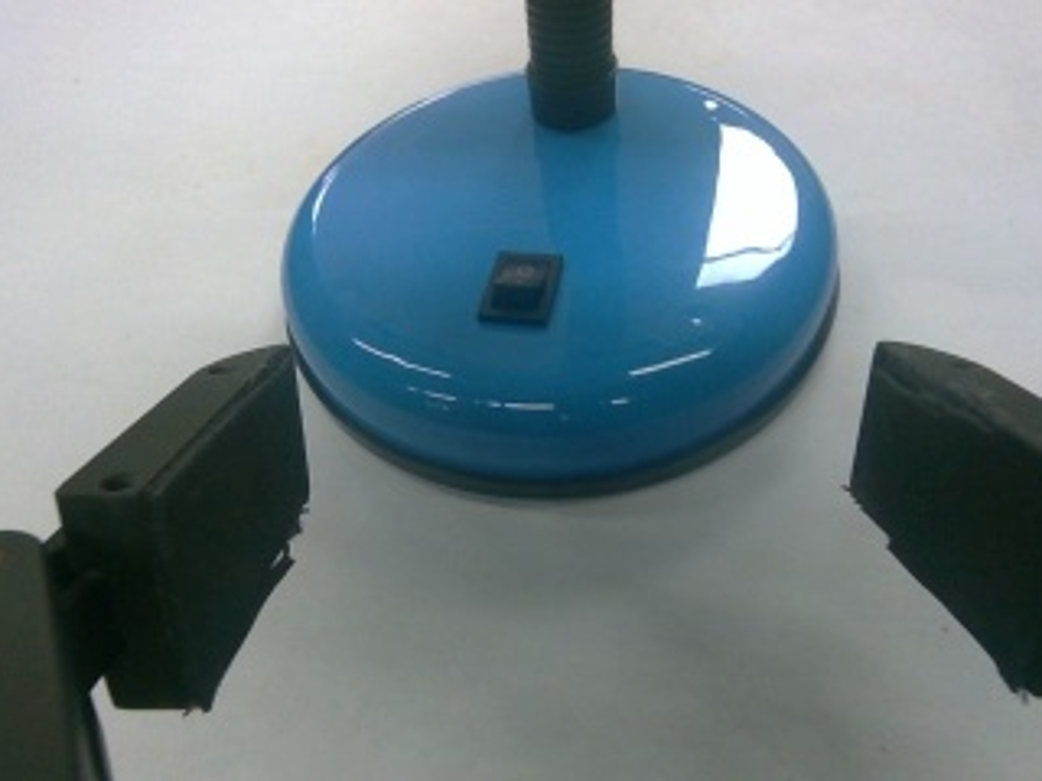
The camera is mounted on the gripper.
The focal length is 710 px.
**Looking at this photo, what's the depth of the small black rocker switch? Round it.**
0.15 metres

